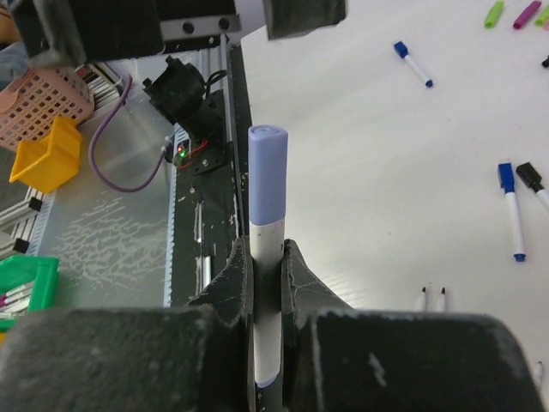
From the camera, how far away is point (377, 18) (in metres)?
0.57

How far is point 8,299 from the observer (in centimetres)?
59.2

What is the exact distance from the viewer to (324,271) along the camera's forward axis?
0.40 meters

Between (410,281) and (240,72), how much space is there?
0.53 metres

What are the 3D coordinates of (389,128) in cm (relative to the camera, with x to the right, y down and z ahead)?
(15.5, -10.7, 45.3)

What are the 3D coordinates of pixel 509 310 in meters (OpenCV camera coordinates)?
(0.213, 0.094, 0.300)

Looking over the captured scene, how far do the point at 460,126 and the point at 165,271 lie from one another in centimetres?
44.5

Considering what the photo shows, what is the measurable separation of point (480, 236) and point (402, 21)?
1.277 ft

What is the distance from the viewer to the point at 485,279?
32.0cm

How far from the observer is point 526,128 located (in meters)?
0.37

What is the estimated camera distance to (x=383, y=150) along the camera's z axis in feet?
1.45

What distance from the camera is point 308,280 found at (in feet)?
0.32

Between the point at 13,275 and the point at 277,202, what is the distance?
678mm

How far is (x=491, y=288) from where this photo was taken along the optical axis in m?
0.31

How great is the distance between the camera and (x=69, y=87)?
0.80 metres

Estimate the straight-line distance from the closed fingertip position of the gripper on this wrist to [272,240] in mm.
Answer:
38

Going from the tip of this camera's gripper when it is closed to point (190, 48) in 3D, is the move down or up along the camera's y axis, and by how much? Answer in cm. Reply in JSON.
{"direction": "up", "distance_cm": 10.6}

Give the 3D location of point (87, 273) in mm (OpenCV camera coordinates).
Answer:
(-323, 114, 574)

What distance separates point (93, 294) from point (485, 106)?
631mm

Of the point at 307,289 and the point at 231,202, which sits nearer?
the point at 307,289

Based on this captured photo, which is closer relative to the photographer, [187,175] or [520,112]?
[520,112]

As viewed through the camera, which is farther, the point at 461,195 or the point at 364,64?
the point at 364,64

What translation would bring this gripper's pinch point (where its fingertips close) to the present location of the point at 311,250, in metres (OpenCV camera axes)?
(0.048, 0.037, 0.267)

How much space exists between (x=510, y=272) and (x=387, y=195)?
0.15 meters

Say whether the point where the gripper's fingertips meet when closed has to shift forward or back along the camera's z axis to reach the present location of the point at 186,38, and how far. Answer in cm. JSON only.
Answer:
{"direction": "forward", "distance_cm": 2.6}

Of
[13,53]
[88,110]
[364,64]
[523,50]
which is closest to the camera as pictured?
[523,50]

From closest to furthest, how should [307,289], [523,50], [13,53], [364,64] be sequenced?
[307,289], [523,50], [364,64], [13,53]
